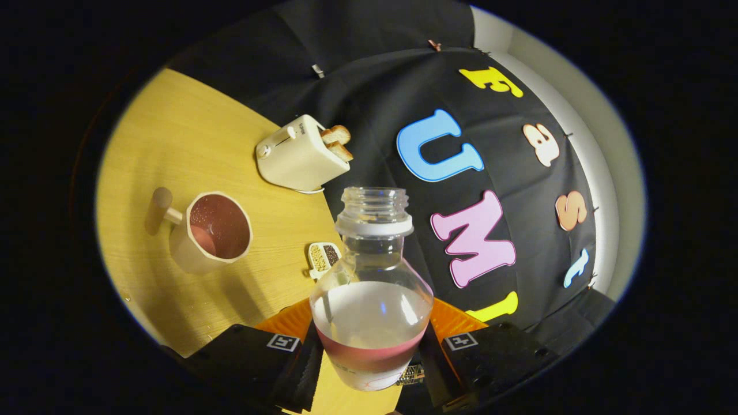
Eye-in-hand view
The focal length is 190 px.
Does the spot at x=333, y=256 or the spot at x=428, y=170 sit farther from the camera?
=> the spot at x=428, y=170
Find the depth of the spot at x=424, y=259. Measure in centimetres.
=> approximately 67.6 centimetres
camera to the spot at x=415, y=163 distance pls
Measure in centimetres.
=> approximately 68.6 centimetres
distance camera the spot at x=244, y=197
Measure in centimetres.
=> approximately 32.3 centimetres
I want to know how far the spot at x=380, y=144 is from the camera. Measure in centimetres.
=> approximately 71.3 centimetres
If I'm looking through this camera, how far away is the spot at x=289, y=188? Measure in centimetres.
=> approximately 49.1 centimetres
